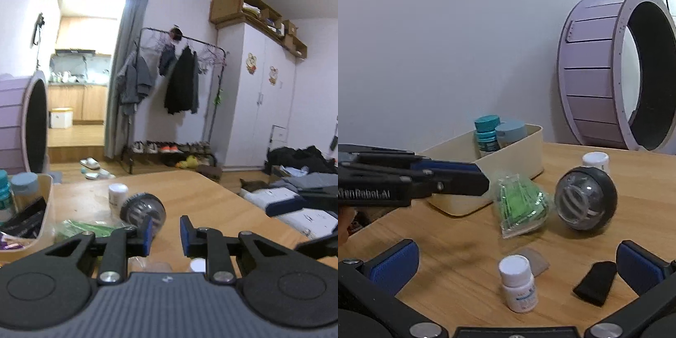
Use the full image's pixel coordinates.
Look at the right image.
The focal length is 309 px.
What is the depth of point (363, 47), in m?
0.826
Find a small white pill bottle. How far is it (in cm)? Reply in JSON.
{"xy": [517, 282], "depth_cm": 23.1}
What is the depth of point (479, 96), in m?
1.152
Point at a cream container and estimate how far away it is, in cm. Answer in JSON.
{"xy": [508, 163], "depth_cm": 43.0}
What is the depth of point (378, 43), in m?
0.852
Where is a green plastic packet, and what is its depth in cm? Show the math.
Pixel: (520, 206)
Edge pixels: (496, 209), (547, 199)
Size in pixels = √((547 − 496)² + (209 − 199)²) = 52 px
Real size ≈ 6.0 cm
Distance = focal length × real size ÷ size in pixels = 309 × 6.0 ÷ 52 = 35.7 cm
